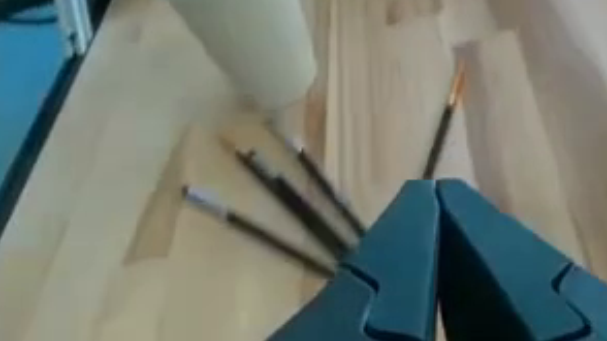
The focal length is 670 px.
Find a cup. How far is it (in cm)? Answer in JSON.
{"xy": [240, 13], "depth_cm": 39.9}
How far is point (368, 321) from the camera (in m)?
0.06
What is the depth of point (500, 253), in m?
0.08
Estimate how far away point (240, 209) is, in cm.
39.8
